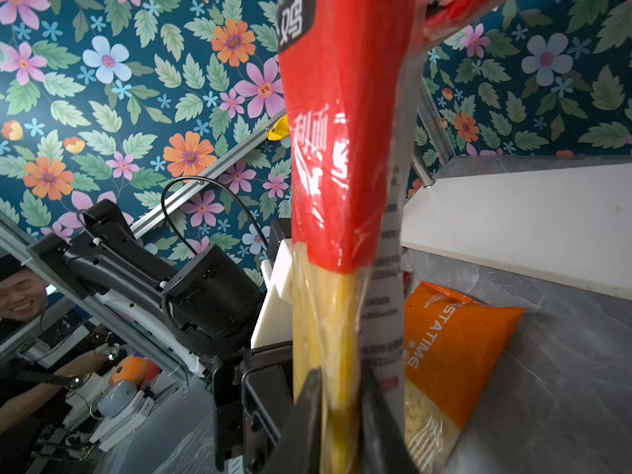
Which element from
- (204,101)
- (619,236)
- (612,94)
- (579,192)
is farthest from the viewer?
(204,101)

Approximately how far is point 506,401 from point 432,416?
0.09 meters

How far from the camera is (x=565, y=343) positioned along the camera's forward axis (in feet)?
0.95

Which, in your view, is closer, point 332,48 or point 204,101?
point 332,48

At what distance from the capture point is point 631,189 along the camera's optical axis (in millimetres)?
294

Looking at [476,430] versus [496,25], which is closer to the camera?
[476,430]

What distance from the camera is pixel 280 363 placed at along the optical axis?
167 millimetres

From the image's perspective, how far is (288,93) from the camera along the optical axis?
95 millimetres

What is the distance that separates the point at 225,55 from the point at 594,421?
866 mm

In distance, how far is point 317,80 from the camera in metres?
0.08

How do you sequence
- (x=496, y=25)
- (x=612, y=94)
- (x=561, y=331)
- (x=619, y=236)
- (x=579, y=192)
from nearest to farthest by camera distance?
(x=619, y=236) → (x=561, y=331) → (x=579, y=192) → (x=612, y=94) → (x=496, y=25)

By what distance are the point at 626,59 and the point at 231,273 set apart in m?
0.63

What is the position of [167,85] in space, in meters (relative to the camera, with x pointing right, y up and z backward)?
(-0.348, 0.337, -0.646)

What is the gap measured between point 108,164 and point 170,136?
0.15 metres

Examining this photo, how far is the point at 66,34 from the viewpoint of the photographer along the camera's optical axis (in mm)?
588

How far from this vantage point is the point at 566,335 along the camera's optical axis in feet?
0.96

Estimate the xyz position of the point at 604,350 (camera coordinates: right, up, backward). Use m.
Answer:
(0.311, -0.115, -0.262)

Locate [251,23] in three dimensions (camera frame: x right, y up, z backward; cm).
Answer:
(-15.5, 49.2, -65.0)

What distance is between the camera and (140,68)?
62.8 cm

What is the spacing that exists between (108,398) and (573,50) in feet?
4.25

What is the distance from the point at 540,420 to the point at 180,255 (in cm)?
78.0

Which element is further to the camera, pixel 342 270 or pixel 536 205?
pixel 536 205

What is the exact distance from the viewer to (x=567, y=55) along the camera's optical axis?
0.42 meters
